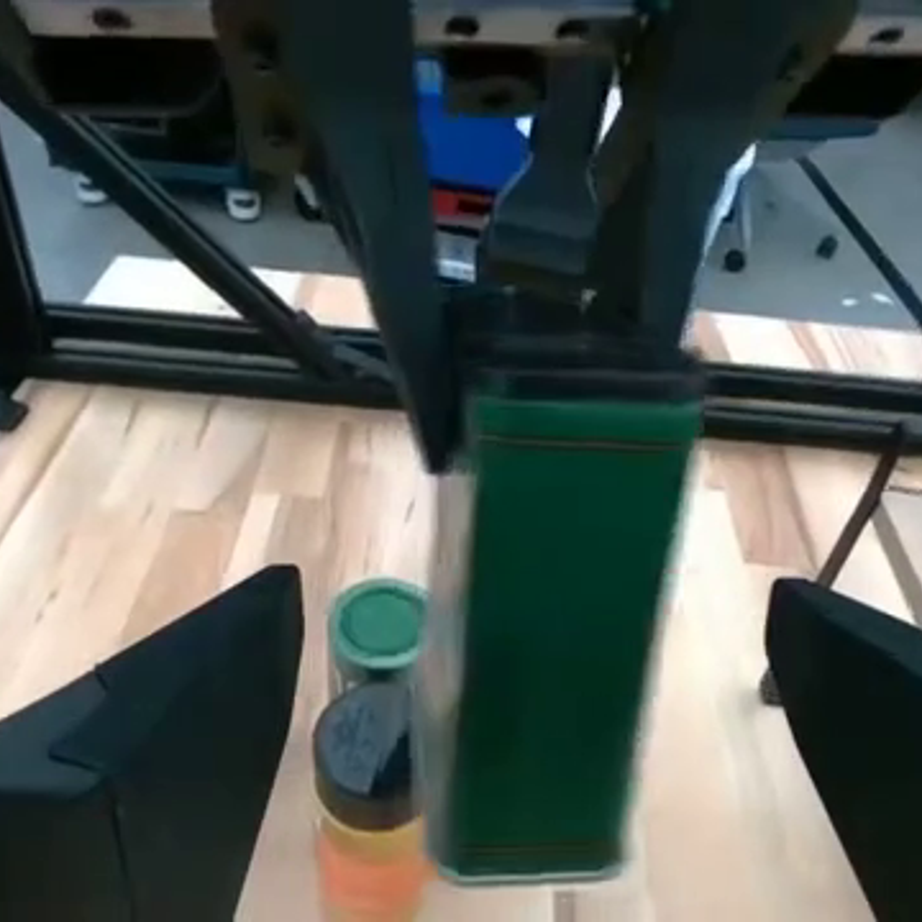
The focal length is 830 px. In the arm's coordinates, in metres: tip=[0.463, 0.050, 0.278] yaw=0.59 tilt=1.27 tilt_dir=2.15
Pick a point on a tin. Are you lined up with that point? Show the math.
Tin: pixel (574, 628)
Where the gripper would land, going straight down: (541, 608)
Offset right in the picture ≈ 0.004 m
Offset up in the picture ≈ -0.003 m
Picture right, in the arm's axes = (cos(yaw), sin(yaw)) = (cos(0.59), sin(0.59)) = (0.831, 0.556)
Picture up, in the arm's axes = (-sin(yaw), cos(yaw)) = (-0.556, 0.831)
Move = offset right × picture right + offset up × picture up = 0.004 × (0.831, 0.556) + (-0.003) × (-0.556, 0.831) = (0.005, 0.000) m
Target = tip + move = (0.463, 0.050) + (0.005, 0.000) = (0.468, 0.050) m
Length of the move = √(0.005² + 0.000²) = 0.005 m
Lined up (within 0.02 m)? 0.005 < 0.02, so yes
